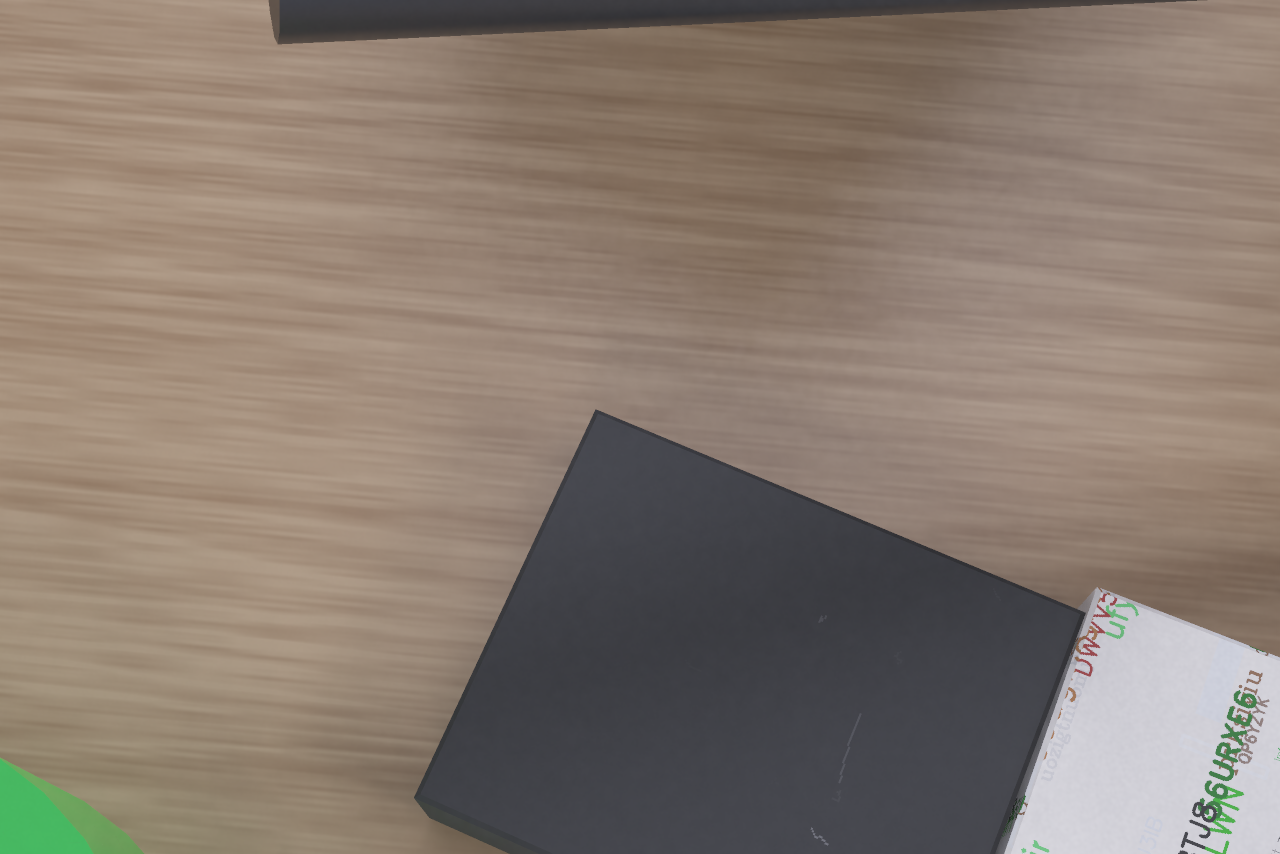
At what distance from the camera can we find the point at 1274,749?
0.305 meters

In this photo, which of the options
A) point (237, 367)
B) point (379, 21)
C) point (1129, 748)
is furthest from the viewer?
point (237, 367)

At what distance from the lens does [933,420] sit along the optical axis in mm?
350

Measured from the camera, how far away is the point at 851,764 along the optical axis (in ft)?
1.006

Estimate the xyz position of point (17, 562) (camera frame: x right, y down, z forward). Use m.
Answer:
(-0.104, 0.023, 0.342)

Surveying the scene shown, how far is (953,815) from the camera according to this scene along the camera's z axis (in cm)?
30.4

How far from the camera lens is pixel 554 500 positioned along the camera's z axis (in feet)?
1.050

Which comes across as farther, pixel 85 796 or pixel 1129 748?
pixel 85 796

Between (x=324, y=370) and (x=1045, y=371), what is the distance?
125 millimetres

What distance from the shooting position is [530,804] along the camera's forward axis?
305mm

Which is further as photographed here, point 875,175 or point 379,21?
point 875,175

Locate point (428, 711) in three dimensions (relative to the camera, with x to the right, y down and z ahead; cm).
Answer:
(-3.5, 4.7, 33.5)

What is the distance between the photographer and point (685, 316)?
0.356 meters

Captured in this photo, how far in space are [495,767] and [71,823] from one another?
0.204 feet

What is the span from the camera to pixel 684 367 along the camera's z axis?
353mm

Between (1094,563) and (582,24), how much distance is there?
0.154 meters

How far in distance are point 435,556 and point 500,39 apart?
0.321 feet
